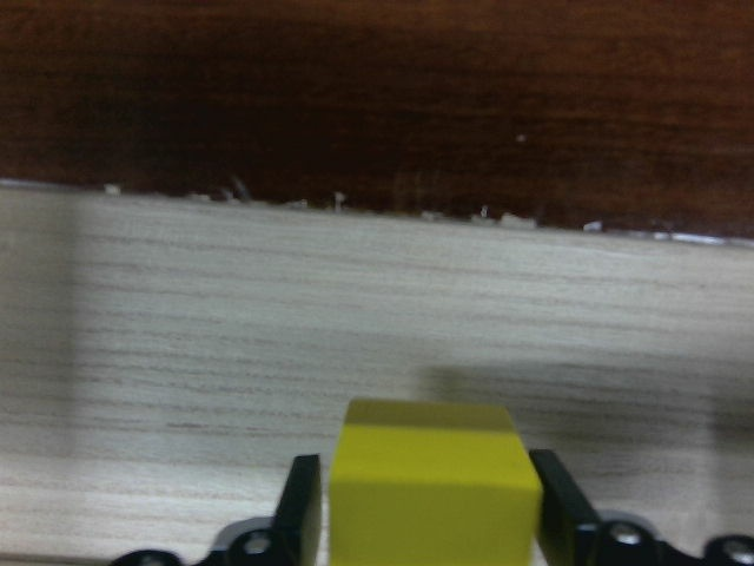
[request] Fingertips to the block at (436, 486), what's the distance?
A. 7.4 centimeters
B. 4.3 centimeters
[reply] B. 4.3 centimeters
